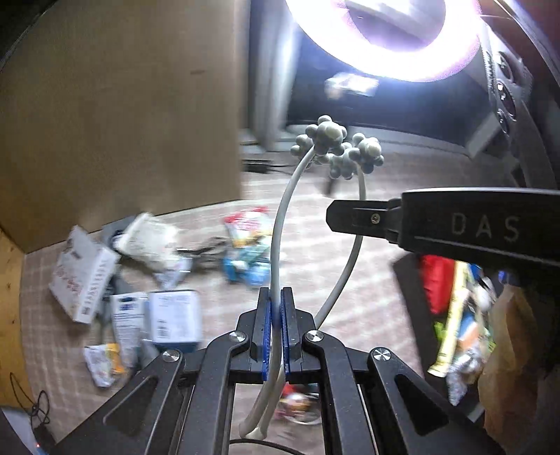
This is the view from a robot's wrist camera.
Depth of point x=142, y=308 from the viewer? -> That's 226 millimetres.
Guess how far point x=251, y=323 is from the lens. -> The camera is 89 millimetres from point x=251, y=323.
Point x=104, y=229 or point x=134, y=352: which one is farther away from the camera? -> It would be point x=104, y=229.
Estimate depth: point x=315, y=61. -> About 266 millimetres from the camera.
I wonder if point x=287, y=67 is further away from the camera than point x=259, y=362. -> yes
